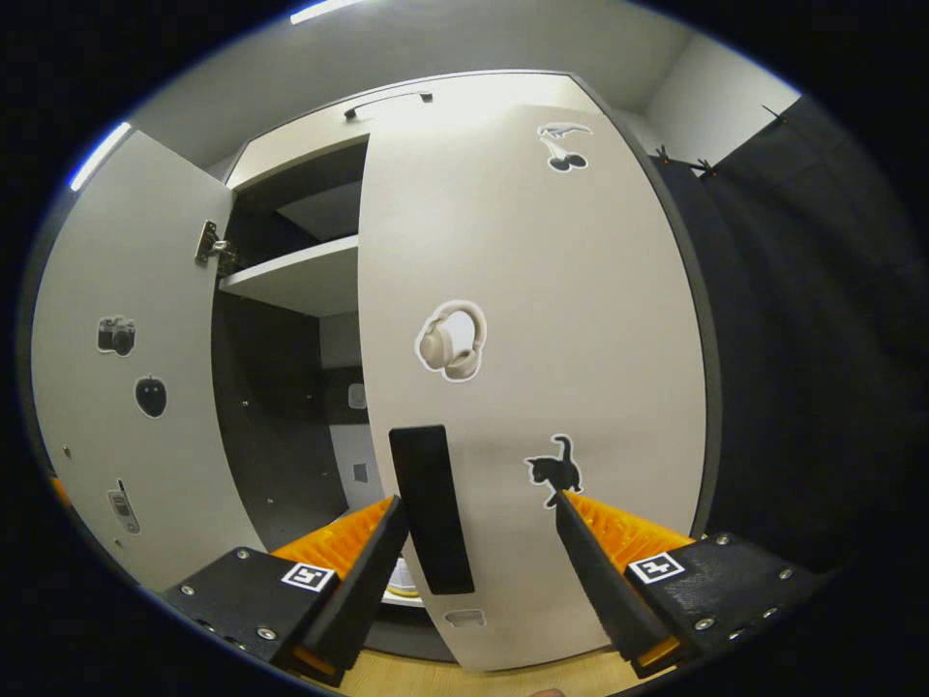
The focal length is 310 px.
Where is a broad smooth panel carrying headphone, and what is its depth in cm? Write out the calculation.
Location: (434, 347)
Edges: (424, 326), (481, 349)
Span in the image = √((481 − 424)² + (349 − 326)²) = 61 px
True span ≈ 4.0 cm
Distance from the camera = focal length × true span ÷ span in the image = 310 × 4.0 ÷ 61 = 20.3 cm
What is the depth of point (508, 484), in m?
0.185
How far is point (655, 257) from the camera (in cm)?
19.5
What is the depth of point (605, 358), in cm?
19.0
